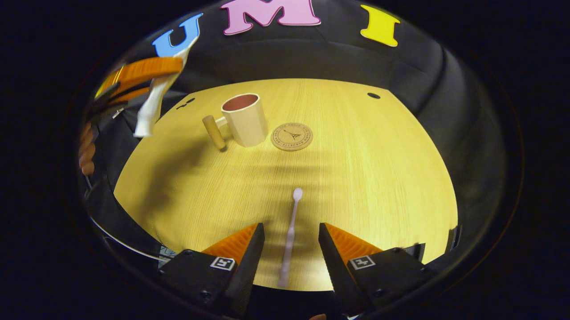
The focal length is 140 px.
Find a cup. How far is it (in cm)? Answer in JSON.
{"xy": [242, 109], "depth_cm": 22.0}
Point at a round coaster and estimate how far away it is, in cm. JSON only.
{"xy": [291, 136], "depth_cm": 30.5}
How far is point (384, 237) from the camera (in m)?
0.151
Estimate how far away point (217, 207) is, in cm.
21.8
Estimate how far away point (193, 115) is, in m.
0.443
